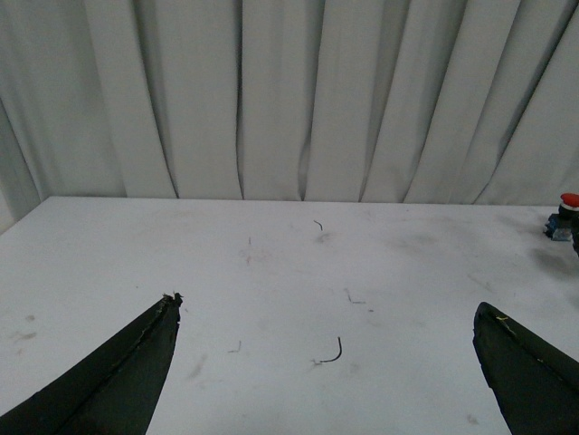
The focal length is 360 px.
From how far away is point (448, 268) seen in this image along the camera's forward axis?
1.773 feet

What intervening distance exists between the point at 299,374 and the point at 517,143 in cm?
54.4

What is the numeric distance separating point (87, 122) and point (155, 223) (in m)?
0.201

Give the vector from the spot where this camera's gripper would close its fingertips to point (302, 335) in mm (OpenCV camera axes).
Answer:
(6, 110, 318)

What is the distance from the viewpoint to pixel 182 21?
506 mm

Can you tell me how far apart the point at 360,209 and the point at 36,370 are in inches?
21.06

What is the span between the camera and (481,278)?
0.525 m

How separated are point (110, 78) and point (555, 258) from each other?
74.8 cm

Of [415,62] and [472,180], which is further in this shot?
[472,180]

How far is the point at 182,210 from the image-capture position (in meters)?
0.655

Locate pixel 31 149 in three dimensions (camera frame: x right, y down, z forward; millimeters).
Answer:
(-452, -127, 624)

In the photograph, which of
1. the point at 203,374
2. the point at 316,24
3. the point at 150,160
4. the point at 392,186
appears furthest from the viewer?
the point at 392,186

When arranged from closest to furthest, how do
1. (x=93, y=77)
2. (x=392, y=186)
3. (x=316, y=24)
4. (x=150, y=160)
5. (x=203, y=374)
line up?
(x=203, y=374)
(x=316, y=24)
(x=93, y=77)
(x=150, y=160)
(x=392, y=186)

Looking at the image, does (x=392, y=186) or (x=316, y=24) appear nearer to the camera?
(x=316, y=24)

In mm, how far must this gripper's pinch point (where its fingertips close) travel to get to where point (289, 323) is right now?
350

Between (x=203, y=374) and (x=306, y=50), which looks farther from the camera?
(x=306, y=50)

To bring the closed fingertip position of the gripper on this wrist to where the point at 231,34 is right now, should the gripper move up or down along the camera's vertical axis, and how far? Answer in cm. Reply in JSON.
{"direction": "up", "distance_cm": 29.2}

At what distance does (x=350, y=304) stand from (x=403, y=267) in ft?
0.393

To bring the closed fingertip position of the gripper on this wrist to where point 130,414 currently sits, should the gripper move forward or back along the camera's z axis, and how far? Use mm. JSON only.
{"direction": "back", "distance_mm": 25}

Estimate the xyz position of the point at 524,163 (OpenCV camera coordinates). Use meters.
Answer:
(0.425, -0.107, 0.648)

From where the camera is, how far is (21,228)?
59.3cm

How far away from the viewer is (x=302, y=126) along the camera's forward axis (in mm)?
599

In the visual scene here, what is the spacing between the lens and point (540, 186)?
26.89 inches

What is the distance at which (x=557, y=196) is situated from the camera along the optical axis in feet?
2.300

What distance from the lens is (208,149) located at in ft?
2.040

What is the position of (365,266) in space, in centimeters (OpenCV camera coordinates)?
(11.2, 6.5, 53.7)

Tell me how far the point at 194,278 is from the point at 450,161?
0.475m
